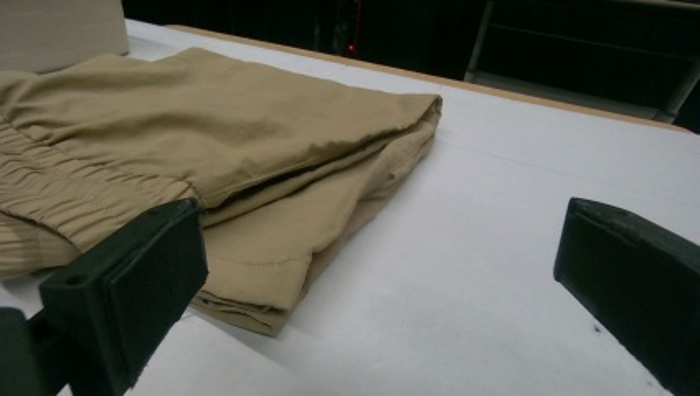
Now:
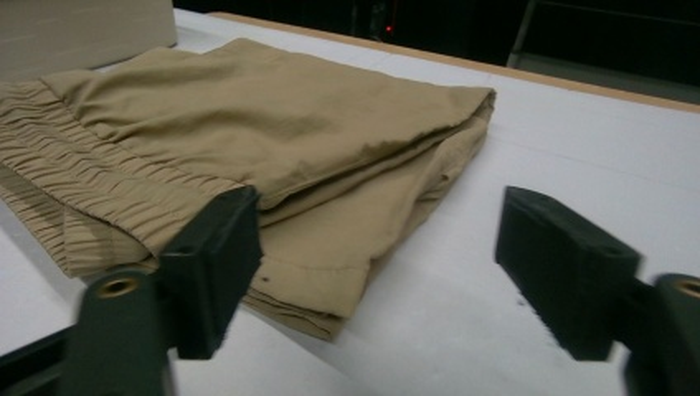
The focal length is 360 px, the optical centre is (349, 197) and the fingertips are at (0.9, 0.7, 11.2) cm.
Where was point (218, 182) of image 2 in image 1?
[159, 180]
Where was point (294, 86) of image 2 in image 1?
[248, 93]
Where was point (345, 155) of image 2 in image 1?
[292, 154]
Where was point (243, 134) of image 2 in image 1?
[191, 138]
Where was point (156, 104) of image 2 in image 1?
[98, 107]
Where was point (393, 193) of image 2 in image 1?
[339, 191]
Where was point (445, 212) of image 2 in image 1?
[392, 210]
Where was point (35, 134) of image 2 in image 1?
out of view
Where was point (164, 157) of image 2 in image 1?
[104, 159]
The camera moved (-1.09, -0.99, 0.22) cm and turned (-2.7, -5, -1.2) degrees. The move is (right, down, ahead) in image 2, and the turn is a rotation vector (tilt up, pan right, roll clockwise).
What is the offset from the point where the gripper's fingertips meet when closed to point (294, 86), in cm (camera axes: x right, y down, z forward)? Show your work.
Same point in image 1: (248, 93)
Lens distortion: small
With the camera's turn undone = (248, 93) rotated by (2.7, 5, 1.2) degrees = (282, 75)
Shift in x = 282 - 294 = -12 px
Pixels from centre = 282 - 349 = -67 px
Depth = (focal length · move right - pixels from centre · move ahead) / shift = (360 · (-1.09) - (-67) · 0.22) / (-12) = (-392.4 - (-14.74)) / (-12) = -377.66 / (-12) = 31.5 cm
Right of the camera = (x - centre x) · depth / focal length = (294 - 349) · 31.5 / 360 = -4.8 cm
Down from the camera = (y - centre y) · depth / focal length = (86 - 197) · 31.5 / 360 = -9.7 cm
From the fingertips = (right, down, depth) - fingertips = (-4.8, -9.7, 31.5) - (0.9, 0.7, 11.2) = (-5.7, -10.4, 20.3) cm
Between the fingers? no
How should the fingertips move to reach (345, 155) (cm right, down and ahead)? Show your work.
Same point in image 1: (292, 154)
Lens distortion: small
With the camera's turn undone = (292, 154) rotated by (2.7, 5, 1.2) degrees = (325, 136)
Shift in x = 325 - 345 = -20 px
Pixels from centre = 325 - 349 = -24 px
Depth = (focal length · move right - pixels from centre · move ahead) / shift = (360 · (-1.09) - (-24) · 0.22) / (-20) = (-392.4 - (-5.28)) / (-20) = -387.12 / (-20) = 19.4 cm
Right of the camera = (x - centre x) · depth / focal length = (345 - 349) · 19.4 / 360 = -0.2 cm
Down from the camera = (y - centre y) · depth / focal length = (155 - 197) · 19.4 / 360 = -2.3 cm
From the fingertips = (right, down, depth) - fingertips = (-0.2, -2.3, 19.4) - (0.9, 0.7, 11.2) = (-1.1, -3.0, 8.2) cm
Between the fingers? no
